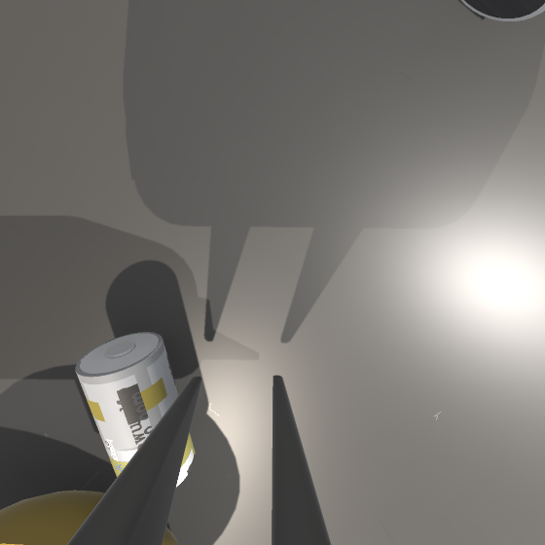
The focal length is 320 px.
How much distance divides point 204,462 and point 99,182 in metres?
0.14

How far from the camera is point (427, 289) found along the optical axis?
0.14 metres

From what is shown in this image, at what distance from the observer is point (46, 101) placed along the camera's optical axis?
0.12 m

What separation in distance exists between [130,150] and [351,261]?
9.8 centimetres

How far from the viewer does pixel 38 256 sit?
0.14 metres

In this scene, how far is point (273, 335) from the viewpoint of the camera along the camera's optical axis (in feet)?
0.47

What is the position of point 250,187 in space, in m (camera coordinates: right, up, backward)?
(-0.009, 0.033, -0.125)

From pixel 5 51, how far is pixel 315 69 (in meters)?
0.11

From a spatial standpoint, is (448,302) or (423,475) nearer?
(448,302)

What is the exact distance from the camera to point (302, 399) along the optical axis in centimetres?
15.3

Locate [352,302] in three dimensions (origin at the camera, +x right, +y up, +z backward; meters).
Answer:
(0.035, -0.013, -0.137)

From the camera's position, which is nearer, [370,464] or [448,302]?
[448,302]

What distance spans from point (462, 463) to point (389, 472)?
3.7 centimetres

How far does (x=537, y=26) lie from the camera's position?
10.7cm

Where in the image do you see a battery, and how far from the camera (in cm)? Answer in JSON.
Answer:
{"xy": [129, 394], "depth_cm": 11.8}

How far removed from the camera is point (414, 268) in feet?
0.43

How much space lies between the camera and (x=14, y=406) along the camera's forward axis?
15.9 cm
